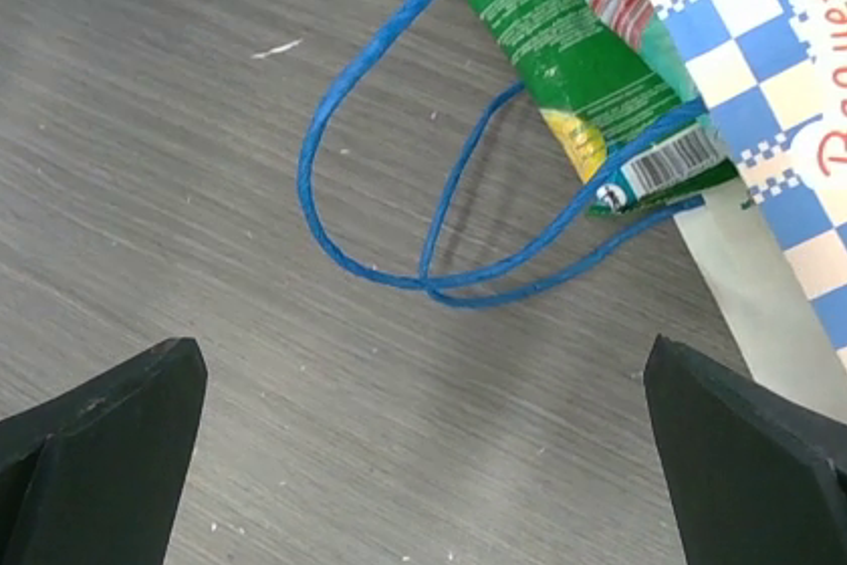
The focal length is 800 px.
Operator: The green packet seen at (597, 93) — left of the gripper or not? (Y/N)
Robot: N.
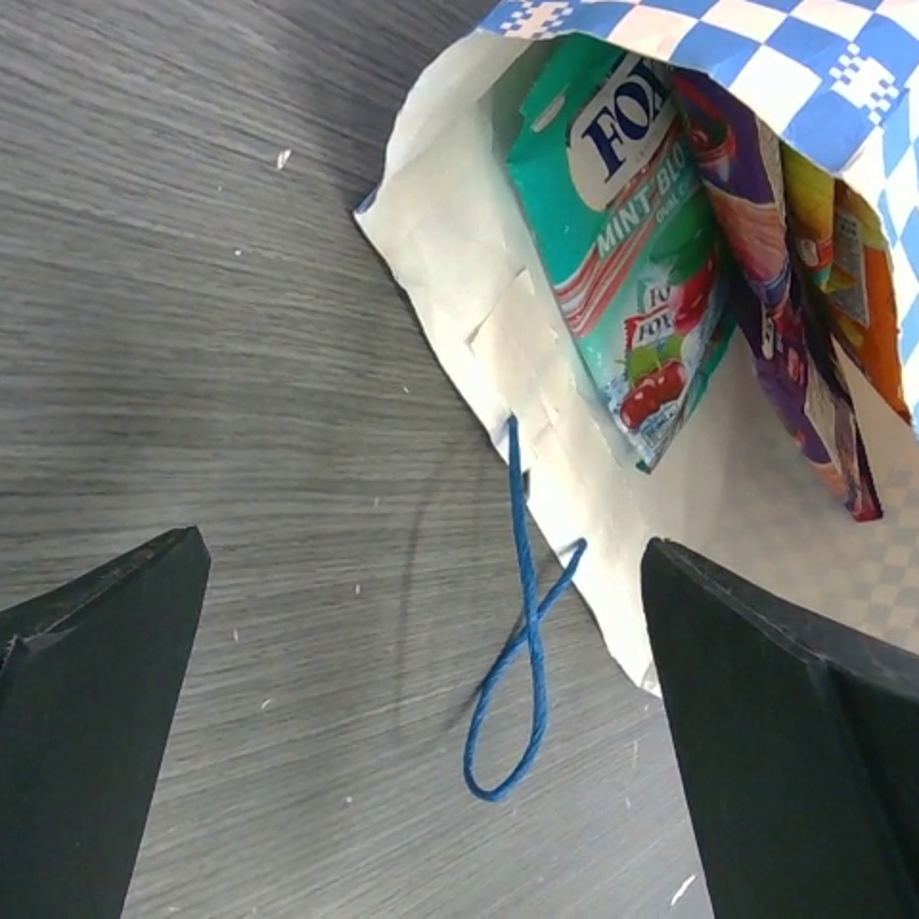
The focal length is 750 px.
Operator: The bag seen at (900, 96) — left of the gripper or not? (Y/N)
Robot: N.
